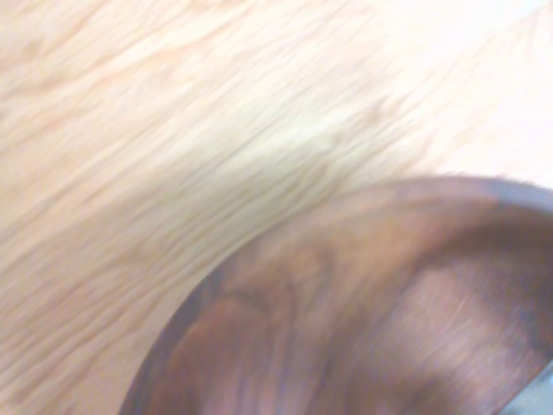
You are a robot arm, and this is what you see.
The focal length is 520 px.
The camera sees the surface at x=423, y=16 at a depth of 18 cm.
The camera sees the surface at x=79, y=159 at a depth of 19 cm.
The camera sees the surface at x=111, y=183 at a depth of 19 cm.
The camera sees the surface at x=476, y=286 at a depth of 16 cm.
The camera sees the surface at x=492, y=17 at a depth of 18 cm.
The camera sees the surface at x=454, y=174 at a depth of 18 cm.
